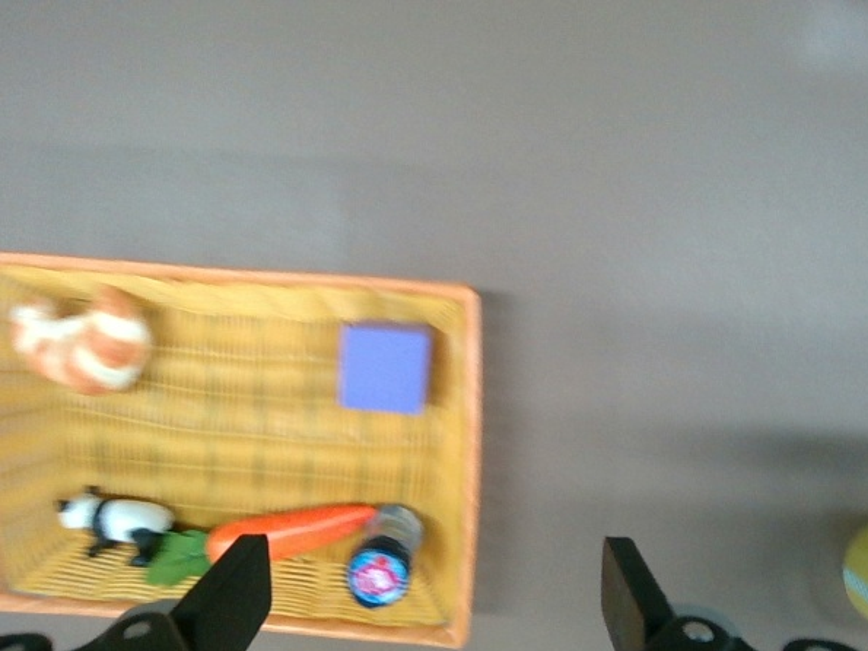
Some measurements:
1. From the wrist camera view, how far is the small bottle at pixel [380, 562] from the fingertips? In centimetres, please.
Something like 27 cm.
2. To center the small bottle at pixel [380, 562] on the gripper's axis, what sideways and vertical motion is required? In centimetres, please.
The gripper should go 6 cm left and 11 cm down.
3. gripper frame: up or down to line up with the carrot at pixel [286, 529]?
In the tool frame, pointing straight at the carrot at pixel [286, 529] requires the gripper to move down.
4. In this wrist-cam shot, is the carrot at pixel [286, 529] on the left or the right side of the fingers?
Left, I think.
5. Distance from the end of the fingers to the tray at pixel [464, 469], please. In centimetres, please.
Around 26 cm to the tray at pixel [464, 469].
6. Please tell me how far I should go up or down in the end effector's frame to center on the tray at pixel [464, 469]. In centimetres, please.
In the tool frame, the vertical correction needed to align with the tray at pixel [464, 469] is 5 cm down.
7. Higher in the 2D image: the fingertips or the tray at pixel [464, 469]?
In the 2D image, the tray at pixel [464, 469] appears higher than the fingertips.
